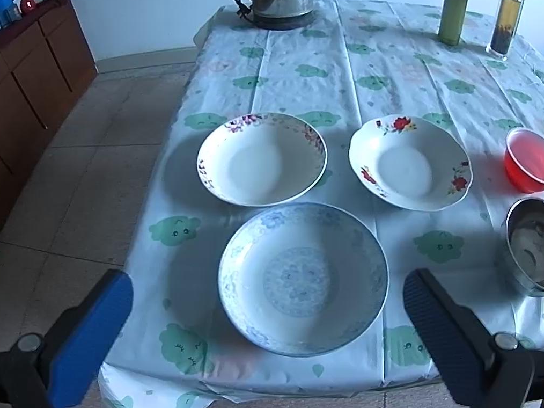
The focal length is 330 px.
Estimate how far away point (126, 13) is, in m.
2.019
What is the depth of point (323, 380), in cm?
27.5
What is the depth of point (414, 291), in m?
0.101
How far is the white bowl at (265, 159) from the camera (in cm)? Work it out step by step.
True size ≈ 17.5 cm
Edge pixels: (197, 159), (326, 159)
Apparent size = 326 - 197 = 129 px
Distance from the camera = focal length · true size / apparent size = 330 · 17.5 / 129 = 44.8 cm
